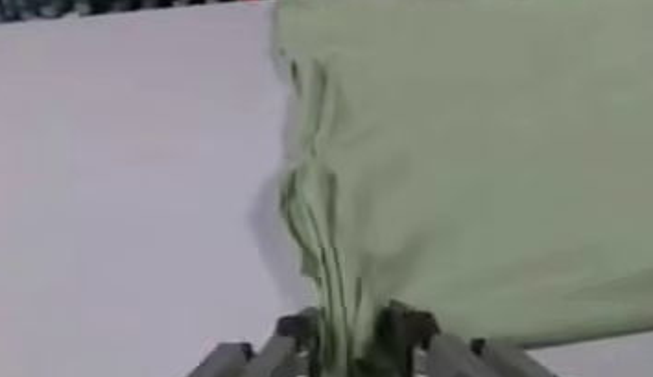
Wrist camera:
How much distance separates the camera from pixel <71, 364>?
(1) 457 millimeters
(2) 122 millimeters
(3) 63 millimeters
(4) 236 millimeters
4
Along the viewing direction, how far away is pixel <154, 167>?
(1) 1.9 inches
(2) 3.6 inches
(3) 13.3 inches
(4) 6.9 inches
3
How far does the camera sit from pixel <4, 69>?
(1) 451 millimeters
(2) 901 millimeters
1
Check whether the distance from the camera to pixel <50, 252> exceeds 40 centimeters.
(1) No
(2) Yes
1
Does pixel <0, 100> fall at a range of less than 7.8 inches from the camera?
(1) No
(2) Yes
1
